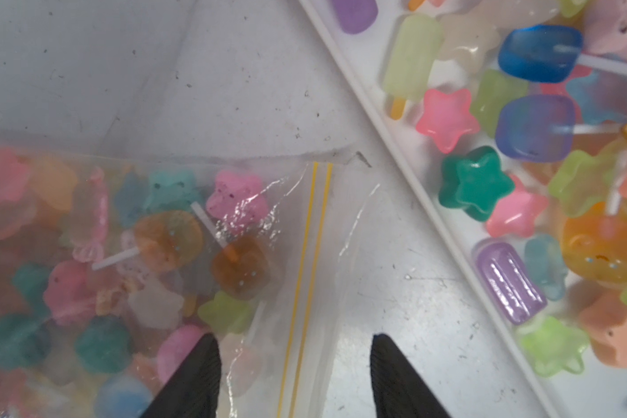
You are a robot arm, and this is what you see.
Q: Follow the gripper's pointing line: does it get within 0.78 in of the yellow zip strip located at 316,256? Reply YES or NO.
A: YES
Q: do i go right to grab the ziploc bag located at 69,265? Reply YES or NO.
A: NO
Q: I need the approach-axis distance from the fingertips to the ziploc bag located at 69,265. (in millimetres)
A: 30 mm
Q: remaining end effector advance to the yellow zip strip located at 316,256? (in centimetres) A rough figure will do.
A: 4 cm
